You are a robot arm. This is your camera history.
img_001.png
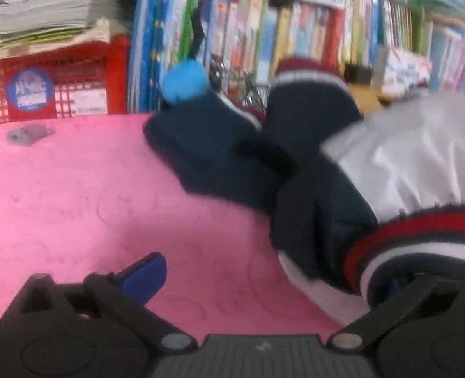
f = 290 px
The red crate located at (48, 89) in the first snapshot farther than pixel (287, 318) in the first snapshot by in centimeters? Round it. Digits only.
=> 21
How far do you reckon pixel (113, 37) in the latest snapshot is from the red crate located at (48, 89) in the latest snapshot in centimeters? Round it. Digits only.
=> 16
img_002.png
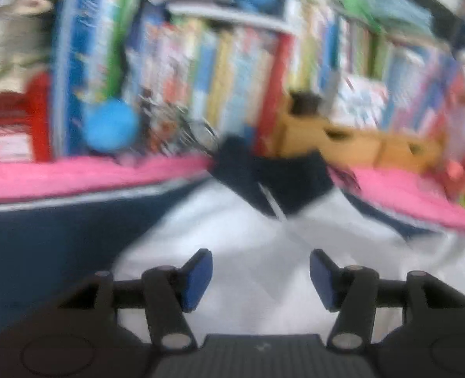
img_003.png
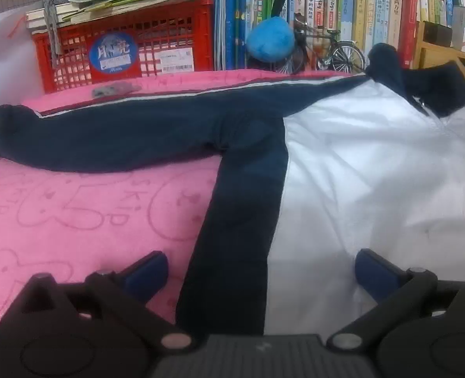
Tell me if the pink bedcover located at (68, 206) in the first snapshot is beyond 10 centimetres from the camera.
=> yes
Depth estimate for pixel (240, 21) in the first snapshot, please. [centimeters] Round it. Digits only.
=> 43
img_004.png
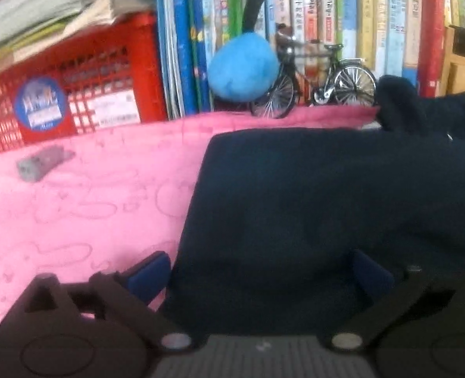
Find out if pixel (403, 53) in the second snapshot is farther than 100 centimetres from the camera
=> no
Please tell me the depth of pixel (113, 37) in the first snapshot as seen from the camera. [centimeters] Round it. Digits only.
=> 33
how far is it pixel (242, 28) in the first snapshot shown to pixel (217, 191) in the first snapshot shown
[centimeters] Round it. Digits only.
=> 31
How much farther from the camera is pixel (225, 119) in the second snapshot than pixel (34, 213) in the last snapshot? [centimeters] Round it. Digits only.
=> 25
